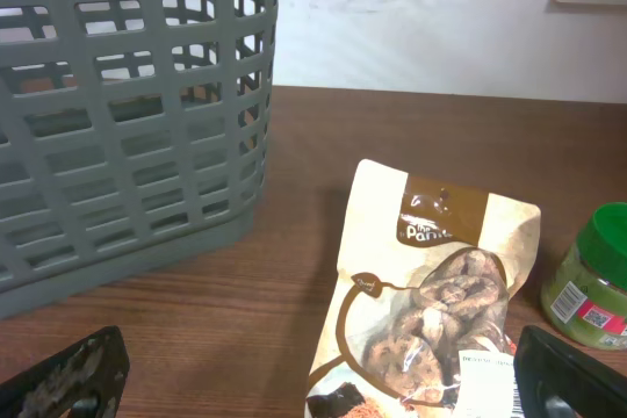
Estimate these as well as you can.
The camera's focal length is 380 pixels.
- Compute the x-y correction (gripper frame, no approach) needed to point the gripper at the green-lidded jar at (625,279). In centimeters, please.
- 17.9 centimeters right, then 6.0 centimeters down
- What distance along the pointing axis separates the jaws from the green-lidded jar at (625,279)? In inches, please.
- 4.5 inches
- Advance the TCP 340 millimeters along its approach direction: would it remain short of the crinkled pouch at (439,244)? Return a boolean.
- False
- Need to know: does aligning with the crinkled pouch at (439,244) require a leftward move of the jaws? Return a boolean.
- False
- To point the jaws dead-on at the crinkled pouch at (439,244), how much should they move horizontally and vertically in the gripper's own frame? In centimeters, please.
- 8.9 centimeters right, then 7.8 centimeters down
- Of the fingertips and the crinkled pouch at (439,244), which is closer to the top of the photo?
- The crinkled pouch at (439,244)
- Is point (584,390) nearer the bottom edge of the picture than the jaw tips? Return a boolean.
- True
